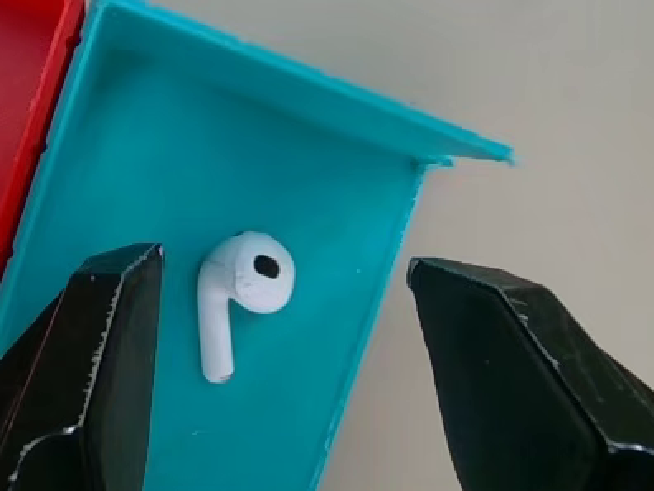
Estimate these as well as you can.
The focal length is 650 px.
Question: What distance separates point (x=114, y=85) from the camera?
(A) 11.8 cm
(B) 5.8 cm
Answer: A

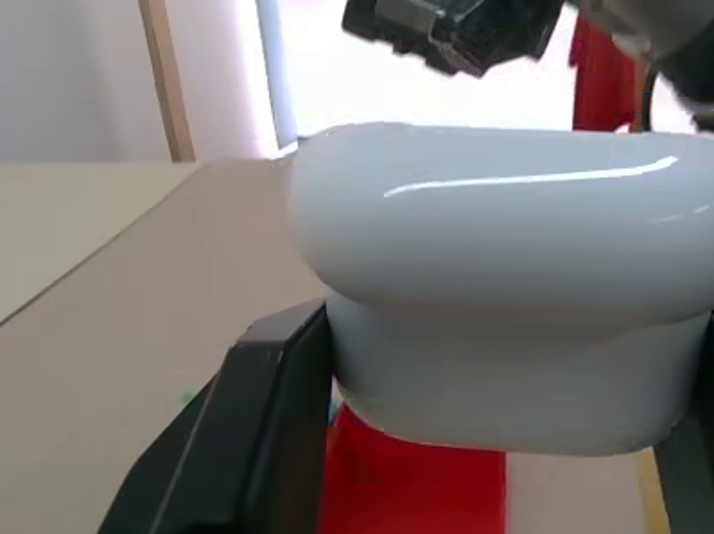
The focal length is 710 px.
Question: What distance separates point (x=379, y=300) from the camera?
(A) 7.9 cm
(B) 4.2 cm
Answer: A

